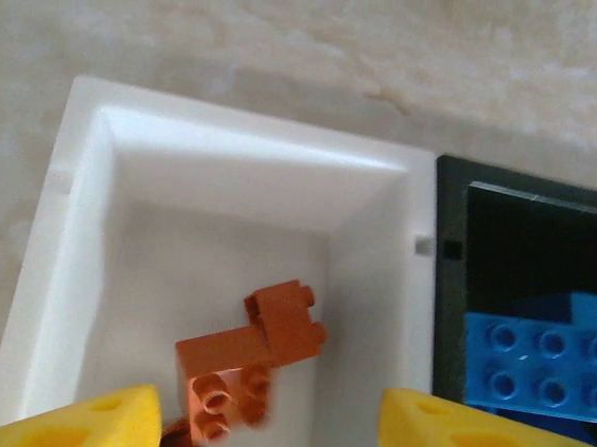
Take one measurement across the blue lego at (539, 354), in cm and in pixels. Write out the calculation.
Real size ≈ 3.1 cm
Edge pixels: (532, 413), (544, 322)
Size in the image = √((544 - 532)² + (413 - 322)²) = 92 px
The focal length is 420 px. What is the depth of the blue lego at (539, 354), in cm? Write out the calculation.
Distance from the camera = focal length × real size / size in the image = 420 × 3.1 / 92 = 14.2 cm
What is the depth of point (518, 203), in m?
0.150
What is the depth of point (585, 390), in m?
0.139
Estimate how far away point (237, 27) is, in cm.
23.0
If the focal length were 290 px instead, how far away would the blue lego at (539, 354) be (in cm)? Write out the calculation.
Distance from the camera = focal length × real size / size in the image = 290 × 3.1 / 92 = 9.8 cm
